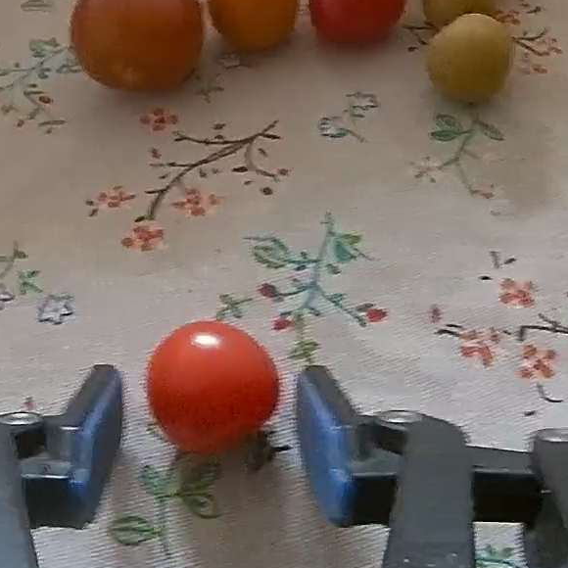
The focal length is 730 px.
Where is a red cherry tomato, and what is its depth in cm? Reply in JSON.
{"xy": [213, 385], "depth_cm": 13.9}
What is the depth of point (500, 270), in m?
0.184
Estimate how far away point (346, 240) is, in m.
0.196
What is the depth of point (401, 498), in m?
0.082
